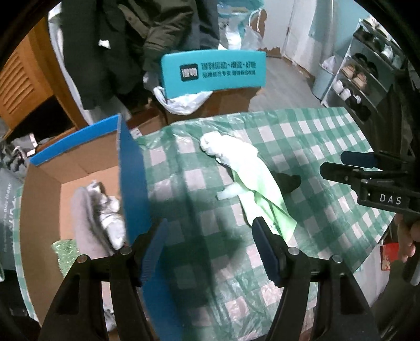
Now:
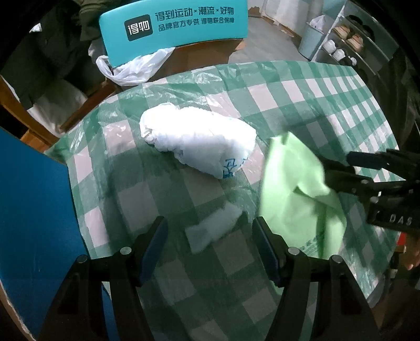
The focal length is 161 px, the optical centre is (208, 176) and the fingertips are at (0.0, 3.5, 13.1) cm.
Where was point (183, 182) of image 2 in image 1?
[219, 172]
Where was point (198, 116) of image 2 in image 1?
[230, 140]
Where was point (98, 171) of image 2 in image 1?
[171, 160]
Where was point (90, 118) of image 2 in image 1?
[165, 130]
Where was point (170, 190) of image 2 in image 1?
[212, 176]
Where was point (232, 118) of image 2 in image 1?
[248, 144]
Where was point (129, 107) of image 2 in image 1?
[191, 130]
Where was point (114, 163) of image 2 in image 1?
[183, 157]
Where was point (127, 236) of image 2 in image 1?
[186, 194]
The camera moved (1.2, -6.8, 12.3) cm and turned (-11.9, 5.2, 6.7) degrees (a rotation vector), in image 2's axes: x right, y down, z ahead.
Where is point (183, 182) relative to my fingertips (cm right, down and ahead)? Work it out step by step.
In image 1: (219, 172)
Lens distortion: small
With the camera's turn undone = (219, 172) rotated by (11.9, -5.2, -6.7) degrees = (202, 138)
Parallax in y = 138 - 182 = -44 px
Pixels from centre = 138 - 176 = -38 px
Depth = (focal length · move down - pixels from centre · move ahead) / parallax = (161 · (-6.8) - (-38) · 12.3) / (-44) = (-1094.8 - (-467.4)) / (-44) = -627.4 / (-44) = 14.3 cm
Right of the camera = (x - centre x) · depth / focal length = (183 - 208) · 14.3 / 161 = -2.2 cm
Down from the camera = (y - centre y) · depth / focal length = (182 - 176) · 14.3 / 161 = 0.5 cm
Offset = (right, down, depth) - fingertips = (-2.2, 0.5, 14.3) - (0.0, 3.5, 13.1) = (-2.2, -3.0, 1.2) cm
Between the fingers? no
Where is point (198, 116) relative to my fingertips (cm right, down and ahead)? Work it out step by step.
In image 1: (230, 140)
Lens distortion: small
With the camera's turn undone = (230, 140) rotated by (11.9, -5.2, -6.7) degrees = (210, 101)
Parallax in y = 101 - 116 = -15 px
Pixels from centre = 101 - 176 = -75 px
Depth = (focal length · move down - pixels from centre · move ahead) / parallax = (161 · (-6.8) - (-75) · 12.3) / (-15) = (-1094.8 - (-922.5)) / (-15) = -172.3 / (-15) = 11.5 cm
Right of the camera ≈ -0.8 cm
Down from the camera ≈ -4.5 cm
Offset = (right, down, depth) - fingertips = (-0.8, -4.5, 11.5) - (0.0, 3.5, 13.1) = (-0.8, -8.0, -1.6) cm
Between the fingers? no
